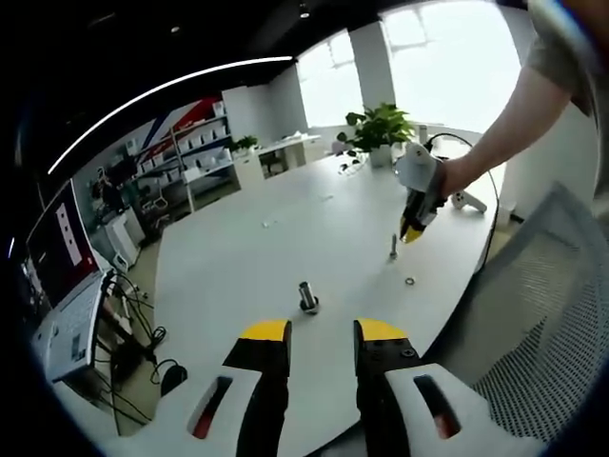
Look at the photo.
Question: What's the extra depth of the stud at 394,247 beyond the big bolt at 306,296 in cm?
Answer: 8.3

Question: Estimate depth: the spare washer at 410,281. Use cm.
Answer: 36.4

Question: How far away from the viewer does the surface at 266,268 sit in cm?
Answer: 48.1

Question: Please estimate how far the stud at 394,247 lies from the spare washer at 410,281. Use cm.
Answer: 8.4

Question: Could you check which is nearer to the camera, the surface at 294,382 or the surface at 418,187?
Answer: surface at 294,382

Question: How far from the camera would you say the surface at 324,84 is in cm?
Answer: 325.1

